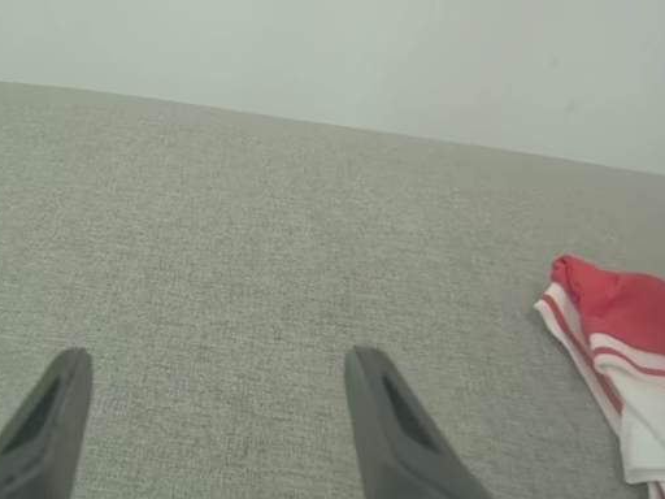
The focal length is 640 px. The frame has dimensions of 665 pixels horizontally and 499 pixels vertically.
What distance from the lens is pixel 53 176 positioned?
0.328 metres

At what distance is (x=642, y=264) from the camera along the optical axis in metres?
0.352

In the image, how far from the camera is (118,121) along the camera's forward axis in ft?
1.354

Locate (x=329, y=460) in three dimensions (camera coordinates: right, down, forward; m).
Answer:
(0.000, 0.070, 0.205)

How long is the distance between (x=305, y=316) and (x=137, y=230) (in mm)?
94

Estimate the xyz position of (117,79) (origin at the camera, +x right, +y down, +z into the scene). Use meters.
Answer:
(-0.220, -0.175, 0.651)

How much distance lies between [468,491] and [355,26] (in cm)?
61.5

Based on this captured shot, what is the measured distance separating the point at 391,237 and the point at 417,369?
9.5 cm

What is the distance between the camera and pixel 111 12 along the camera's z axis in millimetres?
623

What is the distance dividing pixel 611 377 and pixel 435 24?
478 mm

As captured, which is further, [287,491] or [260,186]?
[260,186]

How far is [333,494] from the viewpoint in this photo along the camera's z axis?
19.5cm

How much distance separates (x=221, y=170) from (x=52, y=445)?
297 millimetres

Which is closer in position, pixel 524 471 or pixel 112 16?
pixel 524 471

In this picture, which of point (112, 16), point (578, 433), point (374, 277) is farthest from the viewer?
point (112, 16)

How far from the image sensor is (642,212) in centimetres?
42.2

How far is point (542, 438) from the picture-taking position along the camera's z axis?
0.761ft

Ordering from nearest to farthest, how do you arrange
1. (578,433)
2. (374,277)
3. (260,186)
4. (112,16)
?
(578,433), (374,277), (260,186), (112,16)

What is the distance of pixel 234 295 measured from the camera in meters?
0.263

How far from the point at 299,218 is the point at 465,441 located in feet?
0.481

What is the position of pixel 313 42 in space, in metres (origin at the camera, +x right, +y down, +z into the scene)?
(-0.021, -0.198, 0.651)

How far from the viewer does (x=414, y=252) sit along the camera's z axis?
31.7 centimetres

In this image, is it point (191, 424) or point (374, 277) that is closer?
point (191, 424)
